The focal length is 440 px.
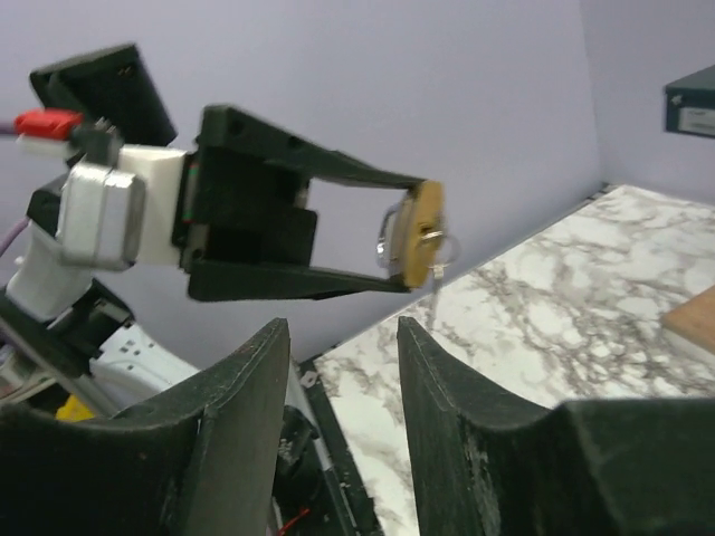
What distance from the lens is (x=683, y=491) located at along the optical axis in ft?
0.098

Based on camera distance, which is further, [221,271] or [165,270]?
[165,270]

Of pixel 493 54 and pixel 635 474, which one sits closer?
pixel 635 474

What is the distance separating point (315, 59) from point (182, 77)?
0.621ft

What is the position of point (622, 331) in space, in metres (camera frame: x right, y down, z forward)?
(0.359, 0.083, 0.595)

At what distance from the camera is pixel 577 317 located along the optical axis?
64.5 cm

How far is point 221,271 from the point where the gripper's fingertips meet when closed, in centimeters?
10.0

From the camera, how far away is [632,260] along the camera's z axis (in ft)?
2.278

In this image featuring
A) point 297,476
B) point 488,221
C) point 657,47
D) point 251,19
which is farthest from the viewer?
point 488,221

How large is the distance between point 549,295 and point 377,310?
31.6 cm

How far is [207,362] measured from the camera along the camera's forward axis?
2.569 feet

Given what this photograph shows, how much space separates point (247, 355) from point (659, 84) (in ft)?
2.823

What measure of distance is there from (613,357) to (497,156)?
0.419 metres

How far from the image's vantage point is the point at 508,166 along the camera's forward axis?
2.747 feet

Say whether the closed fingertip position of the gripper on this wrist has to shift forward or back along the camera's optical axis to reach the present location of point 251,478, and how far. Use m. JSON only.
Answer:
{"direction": "back", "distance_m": 0.059}

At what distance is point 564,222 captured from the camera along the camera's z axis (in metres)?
0.844

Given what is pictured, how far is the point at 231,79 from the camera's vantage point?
2.015 feet

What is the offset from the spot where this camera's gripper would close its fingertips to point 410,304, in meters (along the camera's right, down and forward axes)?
(0.104, 0.047, 0.713)

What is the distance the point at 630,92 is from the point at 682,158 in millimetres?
145

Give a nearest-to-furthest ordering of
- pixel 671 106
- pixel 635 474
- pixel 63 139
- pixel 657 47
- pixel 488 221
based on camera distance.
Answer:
pixel 635 474 < pixel 63 139 < pixel 671 106 < pixel 657 47 < pixel 488 221

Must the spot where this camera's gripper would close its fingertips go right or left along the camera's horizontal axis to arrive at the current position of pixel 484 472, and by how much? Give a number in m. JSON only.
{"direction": "right", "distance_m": 0.021}

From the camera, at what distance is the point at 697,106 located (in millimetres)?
372

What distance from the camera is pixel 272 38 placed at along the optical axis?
0.612 meters

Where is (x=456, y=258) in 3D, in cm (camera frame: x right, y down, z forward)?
(19.1, -2.4, 87.6)

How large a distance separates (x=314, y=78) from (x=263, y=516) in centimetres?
65.3

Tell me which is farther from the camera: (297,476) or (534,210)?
(534,210)

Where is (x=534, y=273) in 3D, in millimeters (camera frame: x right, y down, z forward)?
(302, 5, 759)
